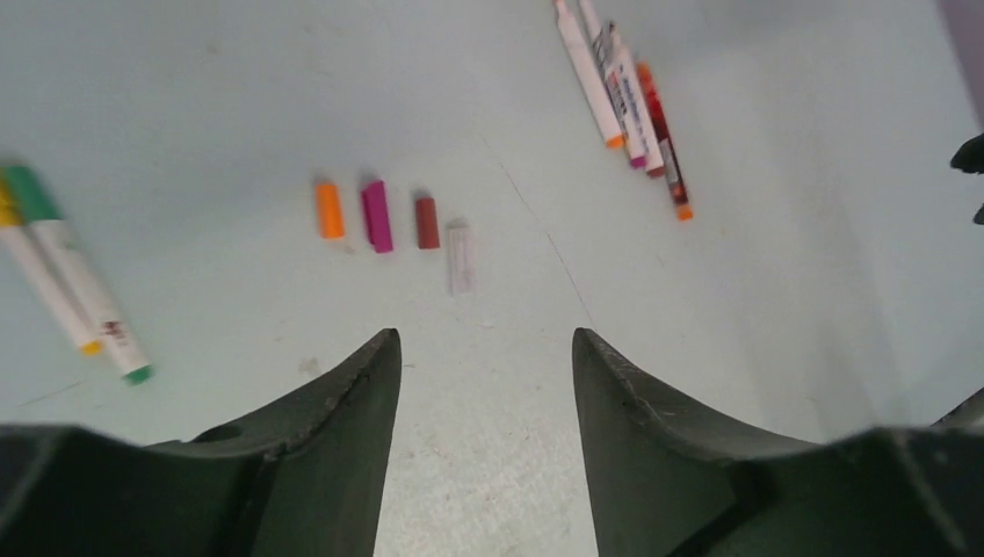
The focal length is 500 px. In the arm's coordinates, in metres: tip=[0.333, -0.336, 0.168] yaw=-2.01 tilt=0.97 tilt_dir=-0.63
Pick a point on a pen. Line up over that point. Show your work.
Pen: at (59, 304)
Where the gripper would land: (417, 324)
Error right in the picture ~ -0.182 m
Error up in the picture ~ 0.011 m
Picture right, in the arm's axes = (cos(yaw), sin(yaw)) = (cos(-2.01), sin(-2.01)) = (-0.425, -0.905)
Picture up, in the arm's axes = (-sin(yaw), cos(yaw)) = (0.905, -0.425)
Move = error right * picture right + error up * picture up = -0.182 * (-0.425, -0.905) + 0.011 * (0.905, -0.425) = (0.087, 0.160) m
Goal = tip + move = (0.333, -0.336) + (0.087, 0.160) = (0.420, -0.176) m
Length of the move = sqrt(0.087**2 + 0.160**2) = 0.182 m
Lined up to begin with (within 0.02 m)? 0.182 >= 0.02, so no
